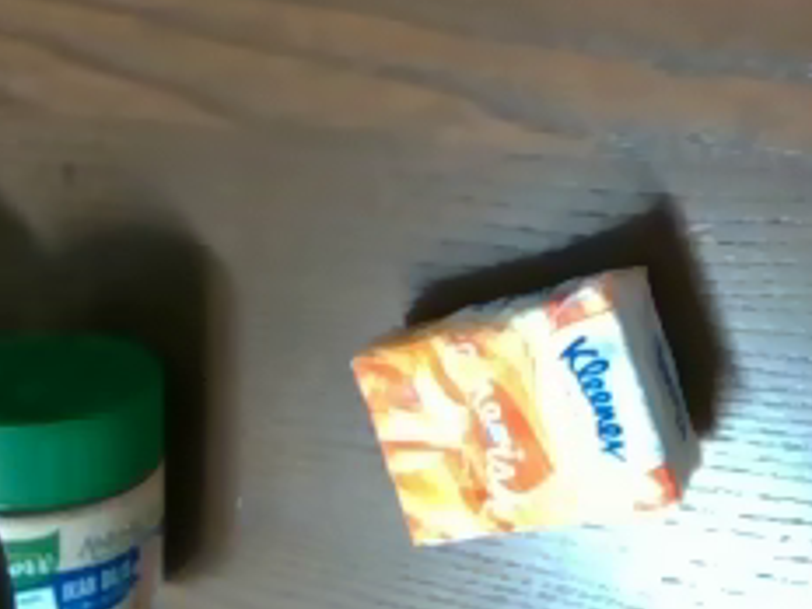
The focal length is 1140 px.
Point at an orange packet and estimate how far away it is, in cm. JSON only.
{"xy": [526, 407], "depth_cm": 25.8}
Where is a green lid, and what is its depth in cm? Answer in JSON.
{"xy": [29, 432], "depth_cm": 27.7}
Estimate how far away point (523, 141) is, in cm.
27.9
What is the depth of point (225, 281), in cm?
31.8
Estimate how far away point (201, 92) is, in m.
0.309
